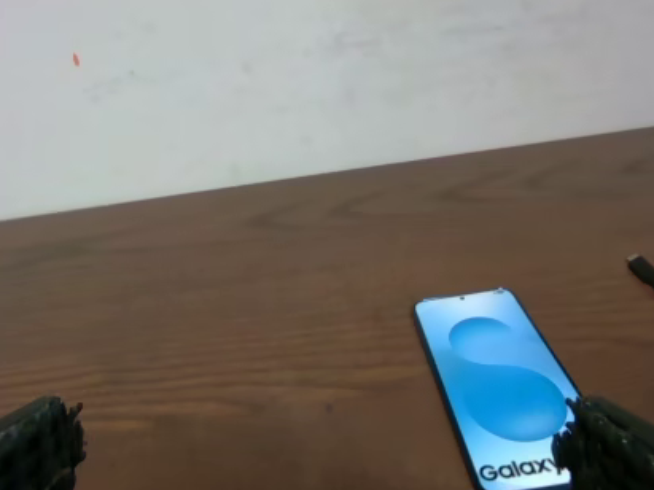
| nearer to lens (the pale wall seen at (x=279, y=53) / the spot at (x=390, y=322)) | The spot at (x=390, y=322). |
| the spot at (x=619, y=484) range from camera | 0.077 m. |
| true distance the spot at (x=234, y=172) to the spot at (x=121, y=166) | 0.133 m. |
